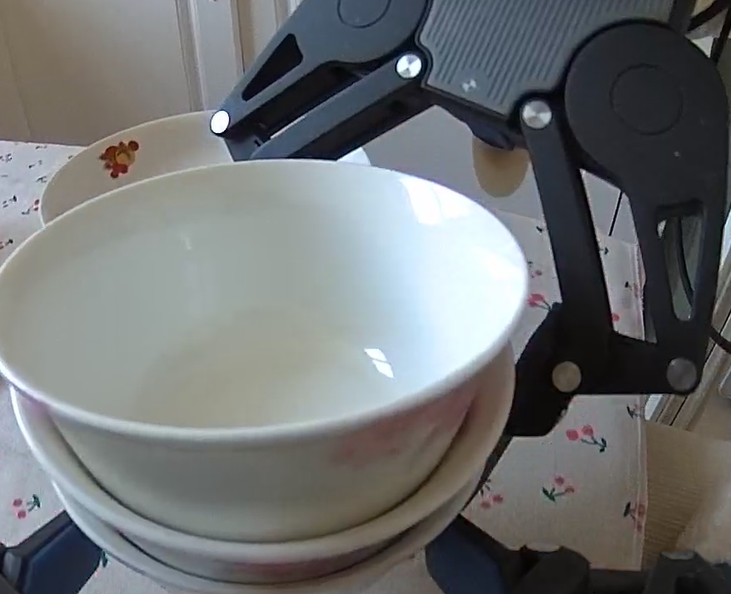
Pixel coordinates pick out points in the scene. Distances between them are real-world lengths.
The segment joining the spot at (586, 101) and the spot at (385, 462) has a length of 10.1 cm.
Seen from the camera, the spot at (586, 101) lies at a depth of 13.9 cm.
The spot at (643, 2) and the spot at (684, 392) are 9.2 cm apart.
